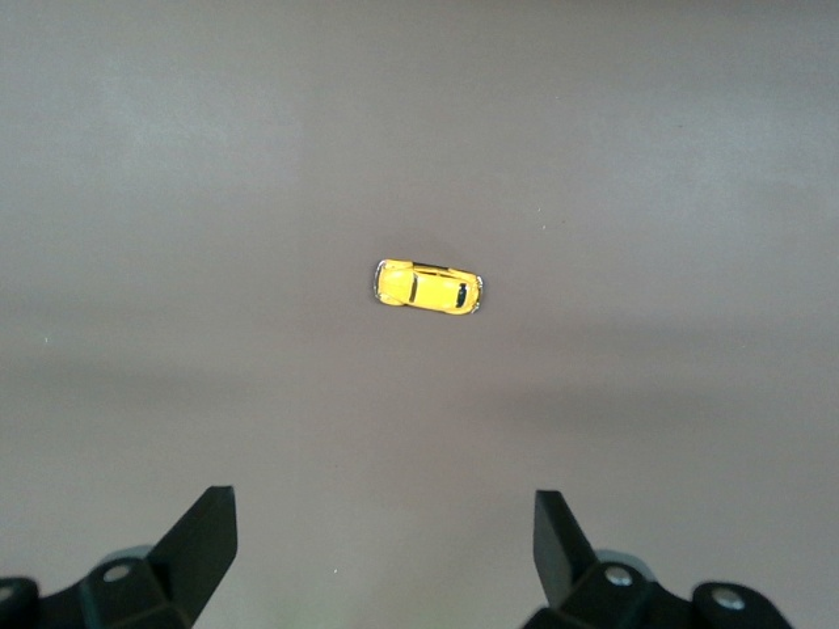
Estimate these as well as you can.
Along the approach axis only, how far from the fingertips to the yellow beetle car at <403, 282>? 365mm
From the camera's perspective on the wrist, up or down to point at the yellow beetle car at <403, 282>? Up
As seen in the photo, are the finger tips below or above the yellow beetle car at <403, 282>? Below
